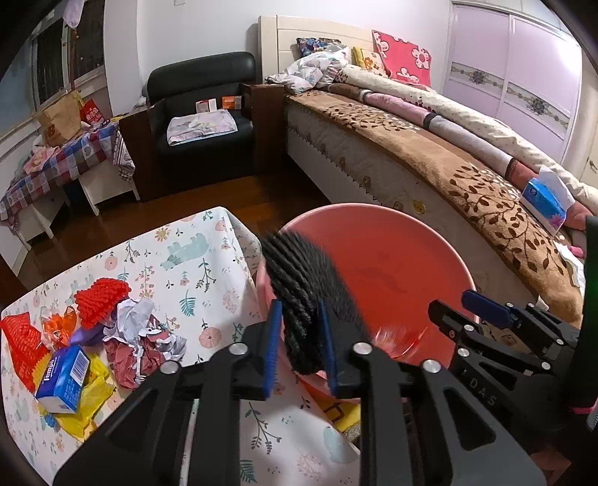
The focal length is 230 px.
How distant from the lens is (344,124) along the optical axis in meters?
0.699

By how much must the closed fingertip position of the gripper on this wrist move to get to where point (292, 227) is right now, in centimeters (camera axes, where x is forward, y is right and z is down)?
(10.9, -0.8, -5.5)

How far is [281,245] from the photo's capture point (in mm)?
148

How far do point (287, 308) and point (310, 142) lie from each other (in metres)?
1.023

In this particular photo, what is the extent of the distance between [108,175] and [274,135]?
1.024m

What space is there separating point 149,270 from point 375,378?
0.270 meters

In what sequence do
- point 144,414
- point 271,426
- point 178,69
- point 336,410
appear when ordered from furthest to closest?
point 178,69
point 336,410
point 271,426
point 144,414

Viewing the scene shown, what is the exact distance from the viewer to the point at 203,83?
116.5 centimetres

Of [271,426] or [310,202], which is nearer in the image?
[271,426]

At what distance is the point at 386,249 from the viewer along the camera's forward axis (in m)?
0.300

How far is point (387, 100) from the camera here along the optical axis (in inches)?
30.05

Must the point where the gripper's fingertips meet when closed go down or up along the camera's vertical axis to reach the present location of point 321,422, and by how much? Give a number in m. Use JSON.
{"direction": "down", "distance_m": 0.097}

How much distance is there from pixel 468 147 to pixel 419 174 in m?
0.274

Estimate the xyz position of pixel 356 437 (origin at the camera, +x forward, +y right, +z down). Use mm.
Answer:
(382, 131, 439)

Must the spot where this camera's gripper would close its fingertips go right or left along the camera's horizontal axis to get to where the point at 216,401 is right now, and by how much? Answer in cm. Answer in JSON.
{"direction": "left", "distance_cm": 2.3}

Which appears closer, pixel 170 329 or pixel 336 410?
pixel 170 329

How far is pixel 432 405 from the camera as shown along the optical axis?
1.87 inches

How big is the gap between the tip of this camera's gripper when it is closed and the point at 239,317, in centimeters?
9.4

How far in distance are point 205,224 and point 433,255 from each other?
291 millimetres

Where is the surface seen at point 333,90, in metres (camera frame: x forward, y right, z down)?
(1.051, 0.190, -0.861)

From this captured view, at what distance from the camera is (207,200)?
3.748 ft

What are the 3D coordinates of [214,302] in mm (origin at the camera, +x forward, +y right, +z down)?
(213, -84, 55)

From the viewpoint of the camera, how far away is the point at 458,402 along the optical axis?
4.7 cm

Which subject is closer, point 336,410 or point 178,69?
point 336,410

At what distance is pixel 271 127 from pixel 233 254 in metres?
1.106

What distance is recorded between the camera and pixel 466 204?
0.380m

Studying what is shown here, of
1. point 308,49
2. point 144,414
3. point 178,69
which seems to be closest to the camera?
point 144,414
